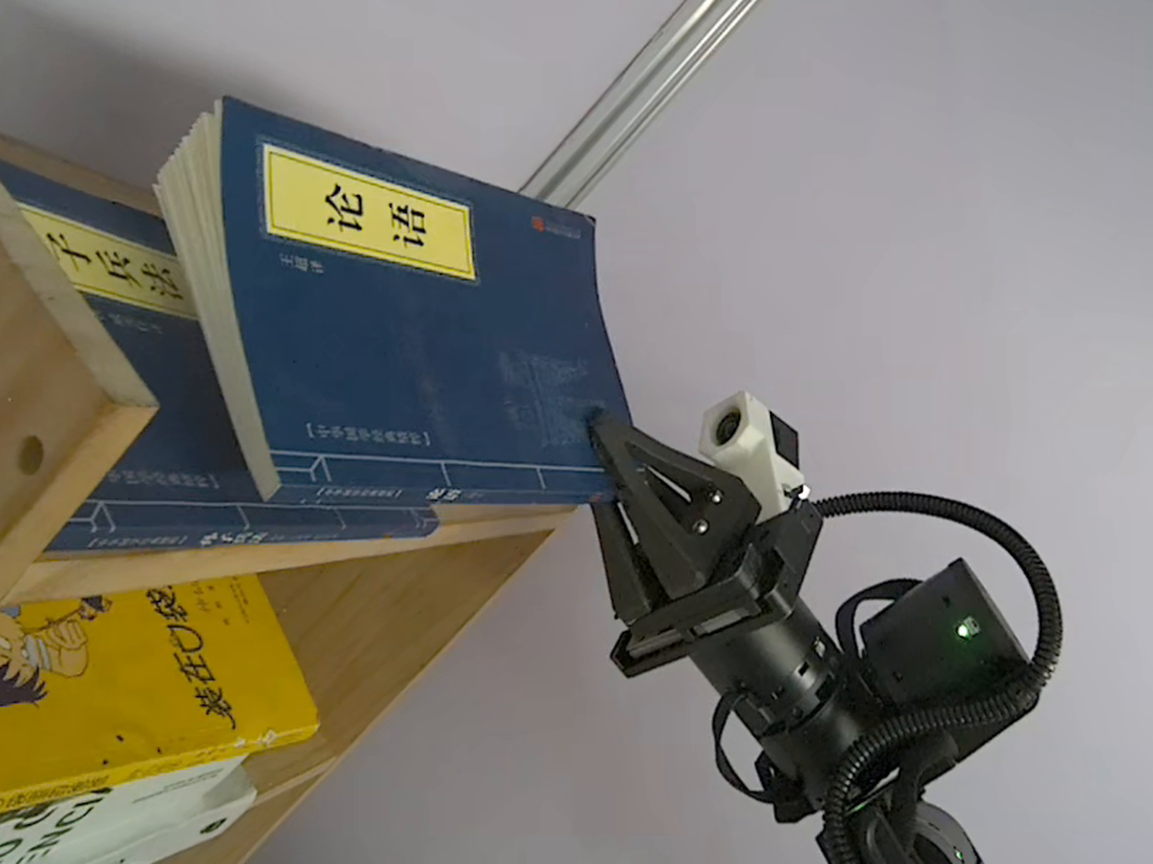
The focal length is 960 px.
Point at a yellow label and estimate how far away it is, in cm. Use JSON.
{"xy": [333, 209], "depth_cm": 34.7}
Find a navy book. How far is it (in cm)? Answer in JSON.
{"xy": [410, 346], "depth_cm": 35.5}
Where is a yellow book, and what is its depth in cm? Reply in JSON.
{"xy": [87, 695], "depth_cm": 34.4}
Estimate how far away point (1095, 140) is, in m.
0.679
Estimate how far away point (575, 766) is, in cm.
75.0
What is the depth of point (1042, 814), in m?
0.668
